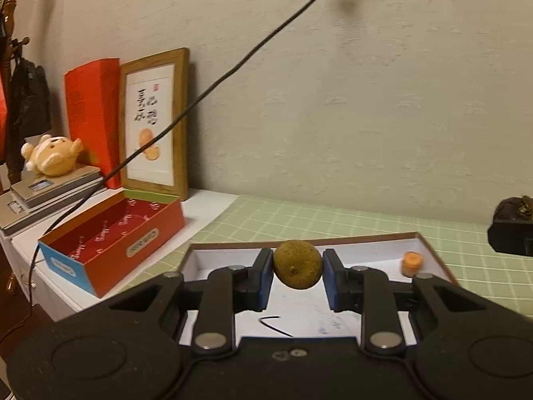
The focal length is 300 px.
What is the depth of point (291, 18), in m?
0.405
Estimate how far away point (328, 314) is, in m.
0.326
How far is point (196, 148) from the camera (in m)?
0.700
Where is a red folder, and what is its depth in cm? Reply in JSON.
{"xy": [93, 113], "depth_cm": 66.8}
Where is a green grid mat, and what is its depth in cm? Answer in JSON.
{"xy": [485, 273], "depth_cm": 36.6}
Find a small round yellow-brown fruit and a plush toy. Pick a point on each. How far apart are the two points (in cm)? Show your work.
Small round yellow-brown fruit: pixel (297, 267), depth ~ 14.0 cm
Plush toy: pixel (53, 153), depth ~ 61.2 cm
Difference across the image ~ 69.7 cm
Depth difference = 61.2 - 14.0 = 47.2 cm
Total distance = sqrt(difference across the image**2 + depth difference**2) = sqrt(69.7**2 + 47.2**2) = 84.2 cm
